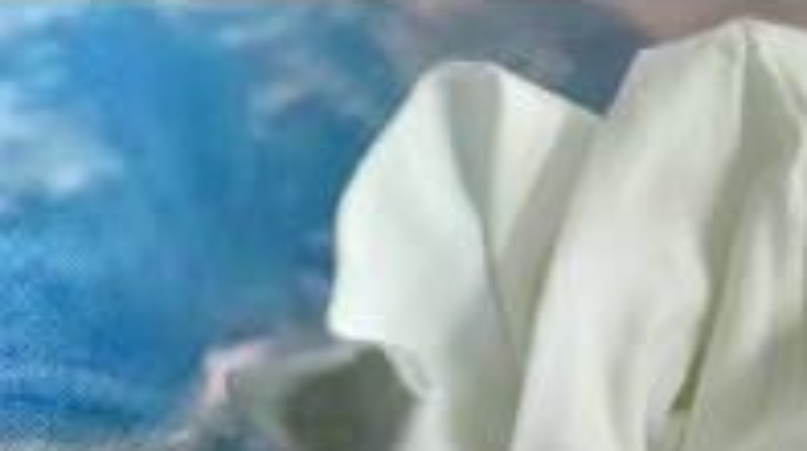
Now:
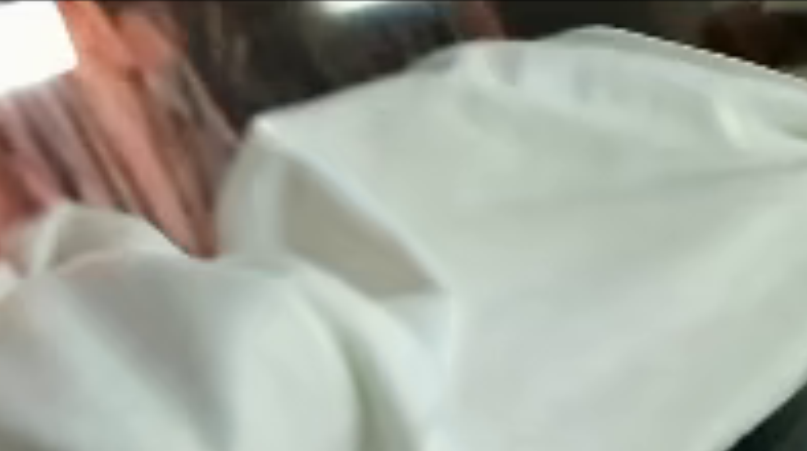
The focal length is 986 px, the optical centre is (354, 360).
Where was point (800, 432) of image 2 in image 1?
out of view
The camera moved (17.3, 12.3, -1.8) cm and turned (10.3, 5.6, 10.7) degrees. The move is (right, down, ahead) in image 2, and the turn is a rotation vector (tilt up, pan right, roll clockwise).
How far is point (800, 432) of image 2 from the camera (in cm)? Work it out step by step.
Match in image 1: out of view, so can't triangulate
Estimated depth ≈ 62.5 cm
